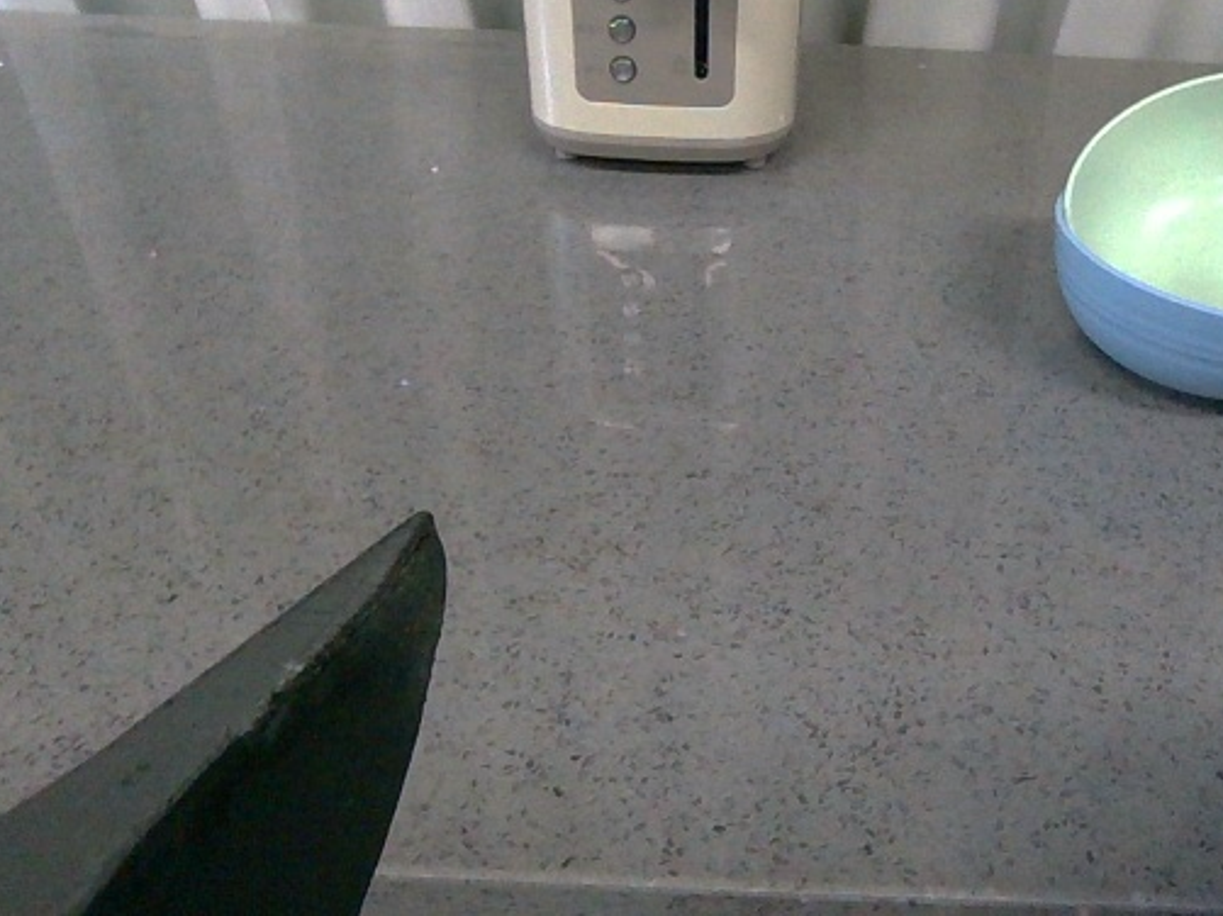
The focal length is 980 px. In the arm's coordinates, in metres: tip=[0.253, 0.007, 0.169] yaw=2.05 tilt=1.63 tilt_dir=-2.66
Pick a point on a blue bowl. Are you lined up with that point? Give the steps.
Blue bowl: at (1197, 349)
Where the gripper would land if lowered vertically: below the image
Offset right in the image: about 0.156 m
Offset up in the image: about 0.229 m
Image right, in the arm's axes = (cos(yaw), sin(yaw)) = (cos(2.05), sin(2.05)) = (-0.461, 0.887)
Image up, in the arm's axes = (-sin(yaw), cos(yaw)) = (-0.887, -0.461)
Move = offset right * image right + offset up * image up = 0.156 * (-0.461, 0.887) + 0.229 * (-0.887, -0.461) = (-0.275, 0.033) m
Goal = tip + move = (0.253, 0.007) + (-0.275, 0.033) = (-0.022, 0.040) m
Length of the move = sqrt((-0.275)^2 + 0.033^2) = 0.277 m
Lined up (within 0.02 m)? 0.277 >= 0.02, so no
